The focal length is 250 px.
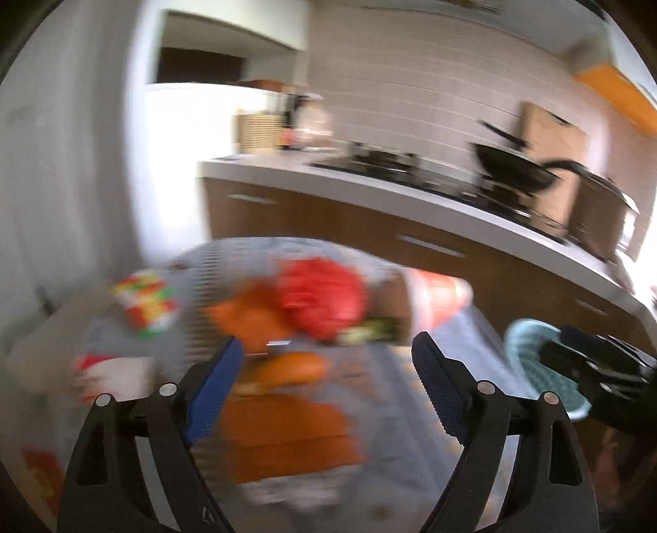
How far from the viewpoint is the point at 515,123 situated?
0.670m

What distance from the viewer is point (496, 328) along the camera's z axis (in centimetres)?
53.8

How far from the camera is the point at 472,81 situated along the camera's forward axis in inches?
26.27

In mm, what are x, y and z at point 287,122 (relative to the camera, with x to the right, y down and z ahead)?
(-164, -595, 870)

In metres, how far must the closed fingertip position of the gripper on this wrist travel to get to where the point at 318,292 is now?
0.133

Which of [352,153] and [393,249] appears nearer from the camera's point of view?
[393,249]

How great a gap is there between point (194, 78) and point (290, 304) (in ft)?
3.847

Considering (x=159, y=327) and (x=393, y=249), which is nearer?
(x=159, y=327)

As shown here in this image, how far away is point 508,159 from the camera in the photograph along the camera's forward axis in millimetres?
484

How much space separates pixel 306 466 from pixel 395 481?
85 millimetres

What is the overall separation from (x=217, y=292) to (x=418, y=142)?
3.170ft

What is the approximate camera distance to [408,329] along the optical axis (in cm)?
28.2

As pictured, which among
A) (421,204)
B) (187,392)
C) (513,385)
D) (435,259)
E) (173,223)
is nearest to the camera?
(187,392)

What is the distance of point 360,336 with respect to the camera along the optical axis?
283 mm

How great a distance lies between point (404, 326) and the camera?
0.289m

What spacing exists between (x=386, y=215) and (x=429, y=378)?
47.8 centimetres

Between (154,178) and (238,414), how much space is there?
25.51 inches

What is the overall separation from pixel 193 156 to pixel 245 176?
211 mm

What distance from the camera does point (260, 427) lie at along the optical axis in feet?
0.568

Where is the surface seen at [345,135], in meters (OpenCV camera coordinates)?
(0.073, -0.612, 1.013)

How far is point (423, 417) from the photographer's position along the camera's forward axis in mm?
216

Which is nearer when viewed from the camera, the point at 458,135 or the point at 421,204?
the point at 421,204

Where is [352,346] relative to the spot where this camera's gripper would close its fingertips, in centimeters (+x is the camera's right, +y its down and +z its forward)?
(2.8, 5.5, 15.9)

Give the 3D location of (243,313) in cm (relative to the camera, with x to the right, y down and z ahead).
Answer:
(-9.1, 4.5, 25.6)

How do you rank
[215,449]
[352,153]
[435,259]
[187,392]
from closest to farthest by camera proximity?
[187,392] → [215,449] → [435,259] → [352,153]

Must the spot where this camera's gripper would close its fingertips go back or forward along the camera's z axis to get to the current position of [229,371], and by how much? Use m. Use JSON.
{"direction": "back", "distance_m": 0.041}

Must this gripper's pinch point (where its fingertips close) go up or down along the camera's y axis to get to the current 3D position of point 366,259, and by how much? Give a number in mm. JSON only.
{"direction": "up", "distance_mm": 56}
